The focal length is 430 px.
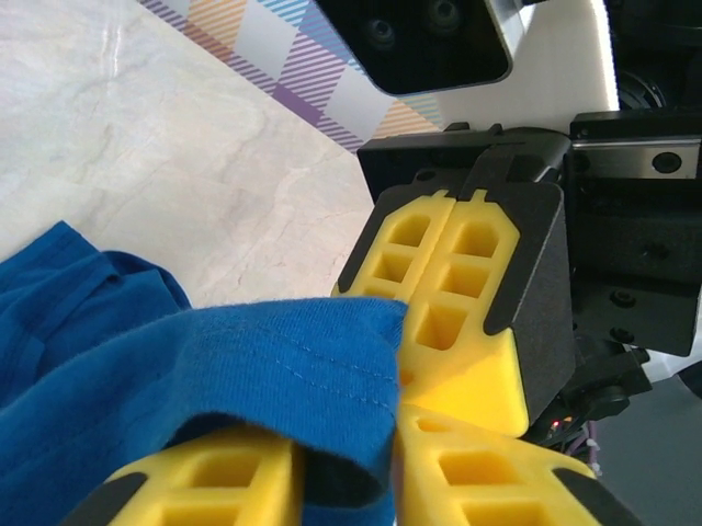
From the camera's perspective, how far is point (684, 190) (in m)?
0.107

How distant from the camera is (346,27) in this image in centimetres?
10.5

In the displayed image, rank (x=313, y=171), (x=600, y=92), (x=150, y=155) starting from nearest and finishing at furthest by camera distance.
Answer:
(x=600, y=92)
(x=150, y=155)
(x=313, y=171)

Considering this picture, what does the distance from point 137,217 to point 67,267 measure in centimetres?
11.2

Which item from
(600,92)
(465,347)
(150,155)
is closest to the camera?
(465,347)

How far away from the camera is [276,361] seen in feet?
0.242

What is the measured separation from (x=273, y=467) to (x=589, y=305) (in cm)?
11.1

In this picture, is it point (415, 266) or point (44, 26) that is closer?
point (415, 266)

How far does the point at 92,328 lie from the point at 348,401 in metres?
0.261

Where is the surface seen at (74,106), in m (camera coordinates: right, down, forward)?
(-0.281, -0.164, 0.442)

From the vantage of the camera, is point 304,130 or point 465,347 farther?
point 304,130

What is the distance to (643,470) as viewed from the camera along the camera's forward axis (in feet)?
1.627

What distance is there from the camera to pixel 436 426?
0.079 meters

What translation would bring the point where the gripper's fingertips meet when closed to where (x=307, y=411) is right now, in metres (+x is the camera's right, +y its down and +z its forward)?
(-0.007, -0.010, -0.021)

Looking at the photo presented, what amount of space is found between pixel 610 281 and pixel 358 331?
0.086 meters

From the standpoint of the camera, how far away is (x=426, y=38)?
102 millimetres

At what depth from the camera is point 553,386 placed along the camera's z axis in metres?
0.108

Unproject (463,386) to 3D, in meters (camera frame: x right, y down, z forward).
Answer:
(0.024, 0.025, 0.089)

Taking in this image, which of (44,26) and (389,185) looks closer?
(389,185)

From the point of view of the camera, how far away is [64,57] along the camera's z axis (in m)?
0.480

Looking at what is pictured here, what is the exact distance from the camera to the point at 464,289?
0.102 meters

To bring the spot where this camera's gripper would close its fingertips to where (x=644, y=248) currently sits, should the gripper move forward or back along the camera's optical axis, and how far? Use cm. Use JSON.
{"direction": "forward", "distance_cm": 2.2}

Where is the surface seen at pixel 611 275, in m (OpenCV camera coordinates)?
(0.078, 0.003, 0.125)

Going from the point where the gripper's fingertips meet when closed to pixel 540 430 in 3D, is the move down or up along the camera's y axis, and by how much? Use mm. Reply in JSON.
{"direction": "down", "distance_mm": 128}

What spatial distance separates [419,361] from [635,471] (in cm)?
55.3

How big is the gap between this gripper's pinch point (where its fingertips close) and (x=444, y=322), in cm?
3.2

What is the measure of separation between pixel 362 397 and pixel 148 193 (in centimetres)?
40.4
